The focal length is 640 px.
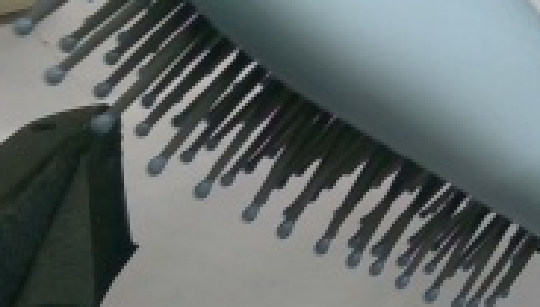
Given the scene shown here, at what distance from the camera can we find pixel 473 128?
0.288 ft

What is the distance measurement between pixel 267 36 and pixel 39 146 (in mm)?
34

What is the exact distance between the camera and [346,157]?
0.100 metres

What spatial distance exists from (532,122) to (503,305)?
15.1 centimetres

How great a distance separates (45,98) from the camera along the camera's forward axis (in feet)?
0.767

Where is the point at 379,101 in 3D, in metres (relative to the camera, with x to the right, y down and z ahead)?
(0.015, -0.007, 0.085)

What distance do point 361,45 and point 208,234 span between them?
0.140 metres

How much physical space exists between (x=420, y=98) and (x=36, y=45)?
19.8 cm

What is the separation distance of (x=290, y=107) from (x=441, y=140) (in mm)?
23

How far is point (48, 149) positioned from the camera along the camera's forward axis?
8.9 cm

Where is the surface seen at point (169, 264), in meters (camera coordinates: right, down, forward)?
(-0.030, 0.034, 0.202)

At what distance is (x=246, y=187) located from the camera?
0.230 metres

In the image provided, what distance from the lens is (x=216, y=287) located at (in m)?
0.200

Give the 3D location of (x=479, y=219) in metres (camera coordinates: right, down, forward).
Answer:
(0.036, 0.011, 0.106)

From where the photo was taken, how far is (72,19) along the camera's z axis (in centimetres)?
26.4

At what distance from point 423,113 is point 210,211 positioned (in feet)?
0.462

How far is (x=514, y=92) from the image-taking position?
9.0cm

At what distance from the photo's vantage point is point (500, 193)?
0.305 ft
